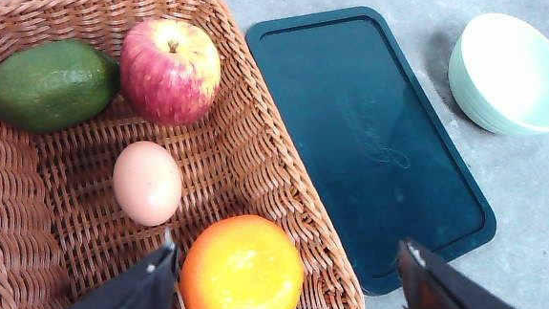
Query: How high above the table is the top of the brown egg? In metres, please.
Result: It reaches 0.051 meters.
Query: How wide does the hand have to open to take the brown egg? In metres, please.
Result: Looks like 0.043 meters.
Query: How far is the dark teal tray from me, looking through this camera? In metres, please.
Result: The depth is 0.406 meters.
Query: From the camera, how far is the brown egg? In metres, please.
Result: 0.285 meters, roughly.
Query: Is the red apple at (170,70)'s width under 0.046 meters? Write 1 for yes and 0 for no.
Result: 0
